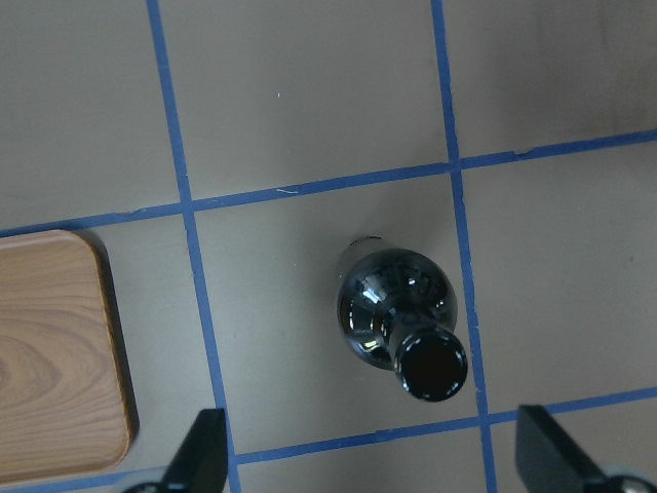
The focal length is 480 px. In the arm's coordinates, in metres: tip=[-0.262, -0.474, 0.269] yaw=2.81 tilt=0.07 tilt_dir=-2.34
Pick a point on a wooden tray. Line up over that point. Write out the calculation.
Wooden tray: at (65, 421)
Going straight down, the gripper lands at: (348, 336)
Gap right in the picture ≈ -0.257 m
Gap up in the picture ≈ -0.115 m
Picture right, in the arm's axes = (cos(yaw), sin(yaw)) = (cos(2.81), sin(2.81)) = (-0.946, 0.326)
Picture up, in the arm's axes = (-sin(yaw), cos(yaw)) = (-0.326, -0.946)
Move = gap right × picture right + gap up × picture up = -0.257 × (-0.946, 0.326) + (-0.115) × (-0.326, -0.946) = (0.281, 0.025) m
Goal = tip + move = (-0.262, -0.474) + (0.281, 0.025) = (0.019, -0.449) m
Length of the move = √(0.281² + 0.025²) = 0.282 m
Lined up before the move (within 0.02 m)? 0.282 ≥ 0.02, so no
